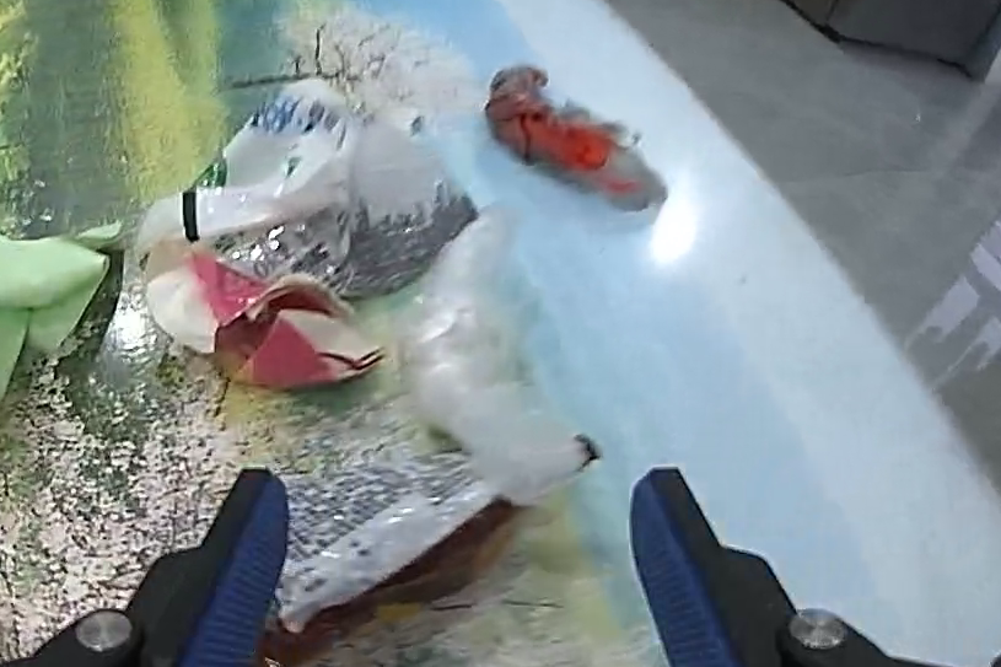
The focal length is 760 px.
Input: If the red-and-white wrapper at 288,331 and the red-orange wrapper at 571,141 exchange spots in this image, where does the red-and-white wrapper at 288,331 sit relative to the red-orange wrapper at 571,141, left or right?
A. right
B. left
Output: A
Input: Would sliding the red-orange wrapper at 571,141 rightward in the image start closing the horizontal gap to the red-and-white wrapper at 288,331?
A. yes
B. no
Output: B
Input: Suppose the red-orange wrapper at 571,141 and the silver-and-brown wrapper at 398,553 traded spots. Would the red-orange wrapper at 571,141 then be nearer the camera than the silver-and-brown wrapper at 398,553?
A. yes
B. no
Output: A
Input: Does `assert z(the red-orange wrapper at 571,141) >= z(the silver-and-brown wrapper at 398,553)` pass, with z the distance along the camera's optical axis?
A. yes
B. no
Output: A
